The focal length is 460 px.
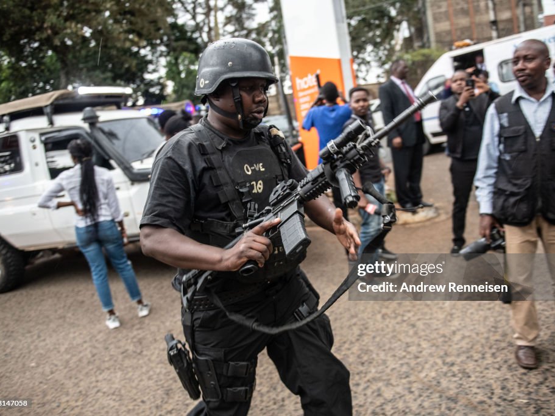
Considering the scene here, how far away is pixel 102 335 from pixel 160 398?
1.48 metres

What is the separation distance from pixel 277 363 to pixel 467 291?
151cm

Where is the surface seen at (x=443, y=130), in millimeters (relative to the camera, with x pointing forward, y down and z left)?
(4805, -830, -1771)

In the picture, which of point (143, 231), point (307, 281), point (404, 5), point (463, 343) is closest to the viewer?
point (143, 231)

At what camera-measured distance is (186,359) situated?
2355 mm

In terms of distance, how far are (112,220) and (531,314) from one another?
3728 millimetres

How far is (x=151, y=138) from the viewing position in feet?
20.0

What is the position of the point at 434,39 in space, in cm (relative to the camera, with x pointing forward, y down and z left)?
(2692, -1002, -937)

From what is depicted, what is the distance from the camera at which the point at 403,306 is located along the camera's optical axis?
4003mm

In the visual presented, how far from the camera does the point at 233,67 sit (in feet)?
6.63

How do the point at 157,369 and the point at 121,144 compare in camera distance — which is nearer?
the point at 157,369

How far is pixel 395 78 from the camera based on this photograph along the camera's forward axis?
584cm

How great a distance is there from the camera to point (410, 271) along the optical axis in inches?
108

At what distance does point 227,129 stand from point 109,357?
2.81 m

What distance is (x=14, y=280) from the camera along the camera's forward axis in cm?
578

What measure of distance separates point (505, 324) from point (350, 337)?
1.19 metres

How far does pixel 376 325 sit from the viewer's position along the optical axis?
3.79 meters

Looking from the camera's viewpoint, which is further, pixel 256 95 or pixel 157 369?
pixel 157 369

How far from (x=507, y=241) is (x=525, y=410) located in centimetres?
103

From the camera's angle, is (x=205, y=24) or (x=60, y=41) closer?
(x=60, y=41)

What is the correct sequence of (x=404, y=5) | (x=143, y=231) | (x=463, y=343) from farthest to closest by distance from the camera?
(x=404, y=5) > (x=463, y=343) > (x=143, y=231)

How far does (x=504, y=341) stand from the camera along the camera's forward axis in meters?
3.22

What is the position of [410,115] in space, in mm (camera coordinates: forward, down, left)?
(1931, -395, -570)
